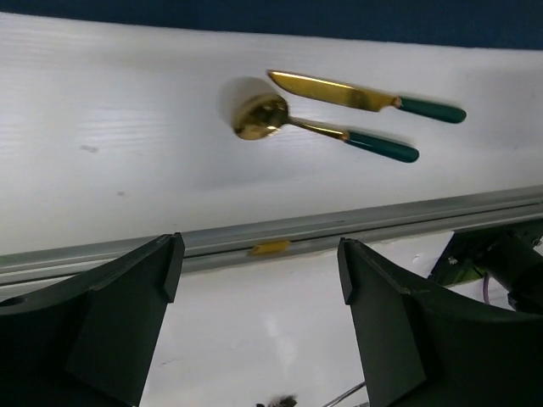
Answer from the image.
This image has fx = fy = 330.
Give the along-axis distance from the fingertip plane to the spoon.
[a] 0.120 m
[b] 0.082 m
a
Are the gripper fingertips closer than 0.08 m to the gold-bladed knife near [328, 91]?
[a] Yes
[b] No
b
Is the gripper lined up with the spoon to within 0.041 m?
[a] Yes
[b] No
a
